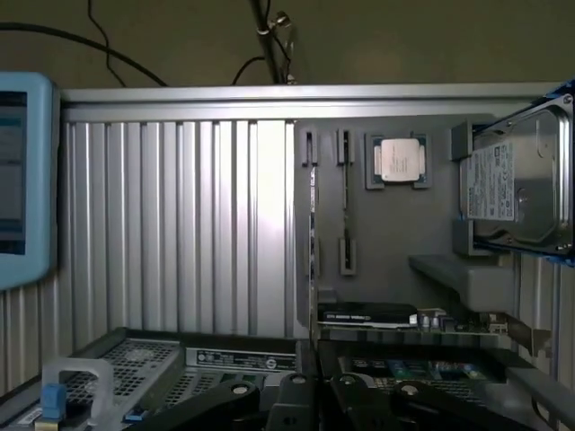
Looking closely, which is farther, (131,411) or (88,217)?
(88,217)

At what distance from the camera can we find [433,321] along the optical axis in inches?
11.37

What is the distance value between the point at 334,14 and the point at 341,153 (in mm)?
1050

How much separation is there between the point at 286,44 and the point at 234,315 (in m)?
1.06

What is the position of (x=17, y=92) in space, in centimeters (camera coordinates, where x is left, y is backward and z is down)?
(26.9, -34.9, -12.8)

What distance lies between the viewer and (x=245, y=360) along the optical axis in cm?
36.7

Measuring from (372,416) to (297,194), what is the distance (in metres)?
0.29

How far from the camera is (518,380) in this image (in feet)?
0.97

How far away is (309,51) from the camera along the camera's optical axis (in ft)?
3.88

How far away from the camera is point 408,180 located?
0.35 metres

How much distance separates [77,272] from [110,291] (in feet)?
0.14

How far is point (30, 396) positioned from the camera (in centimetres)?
24.8

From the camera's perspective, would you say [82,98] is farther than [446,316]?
Yes

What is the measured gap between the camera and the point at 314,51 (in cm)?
118.1

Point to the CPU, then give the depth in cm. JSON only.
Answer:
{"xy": [401, 162], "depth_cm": 34.7}

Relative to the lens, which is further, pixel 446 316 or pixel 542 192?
pixel 446 316

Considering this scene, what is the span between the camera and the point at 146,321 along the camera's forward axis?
385 millimetres

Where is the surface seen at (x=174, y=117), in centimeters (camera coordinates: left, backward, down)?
(12.0, -37.8, -11.0)

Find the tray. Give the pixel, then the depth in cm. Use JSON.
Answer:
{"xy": [385, 234], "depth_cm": 36.2}
